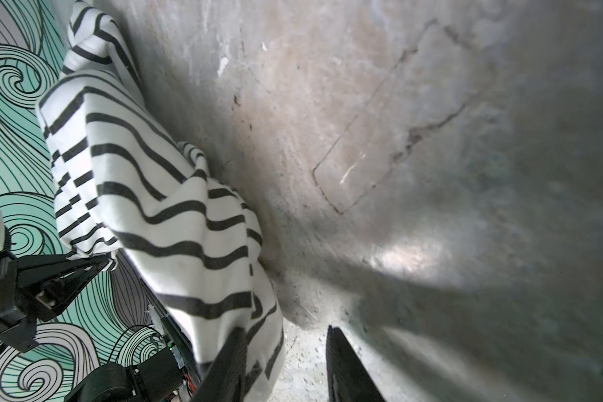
1. how far till the fingertips are even with the striped cloth seen at [152, 215]
[centimeters] Round it.
The forward distance from the fingertips along the approach axis to the striped cloth seen at [152, 215] is 3 cm.
2. Before grasping the striped cloth seen at [152, 215], what lateral and vertical alignment move is needed? [centimeters] Round it.
Aligning the claw with the striped cloth seen at [152, 215] in the gripper's own frame takes 6 cm to the left and 3 cm up.
